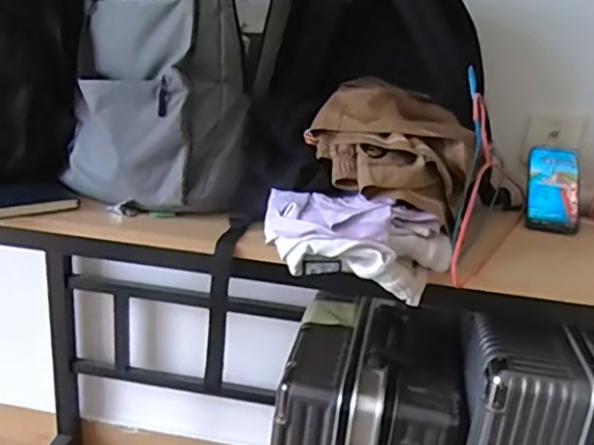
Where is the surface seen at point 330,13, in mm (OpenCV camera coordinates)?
(48, -300, 880)

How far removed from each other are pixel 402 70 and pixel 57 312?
820 millimetres

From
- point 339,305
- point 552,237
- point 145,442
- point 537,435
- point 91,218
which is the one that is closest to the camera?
point 537,435

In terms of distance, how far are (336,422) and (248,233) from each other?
0.903ft

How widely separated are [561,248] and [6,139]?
81.6cm

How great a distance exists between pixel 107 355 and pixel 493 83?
3.032 feet

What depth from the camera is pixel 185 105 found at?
815mm

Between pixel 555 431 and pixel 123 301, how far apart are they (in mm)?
816

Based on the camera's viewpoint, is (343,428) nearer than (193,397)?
Yes

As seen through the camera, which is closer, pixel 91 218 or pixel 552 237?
pixel 91 218

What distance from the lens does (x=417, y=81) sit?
94.9cm

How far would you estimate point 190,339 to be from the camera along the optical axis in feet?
4.157

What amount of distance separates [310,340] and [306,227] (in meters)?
0.272

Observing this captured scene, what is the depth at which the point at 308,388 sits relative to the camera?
0.806m

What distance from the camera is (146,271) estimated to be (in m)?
1.199

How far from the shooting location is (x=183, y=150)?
815mm

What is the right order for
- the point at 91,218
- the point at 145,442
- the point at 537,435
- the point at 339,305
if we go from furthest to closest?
1. the point at 145,442
2. the point at 339,305
3. the point at 91,218
4. the point at 537,435

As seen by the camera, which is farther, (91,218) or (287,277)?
(91,218)

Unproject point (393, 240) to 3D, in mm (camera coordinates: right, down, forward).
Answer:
(111, 21, 706)

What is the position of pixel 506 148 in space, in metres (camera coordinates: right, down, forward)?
(0.357, -0.125, 1.047)

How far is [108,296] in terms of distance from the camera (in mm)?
1207

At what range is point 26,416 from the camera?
130.5cm

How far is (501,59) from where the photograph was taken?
1.063 m
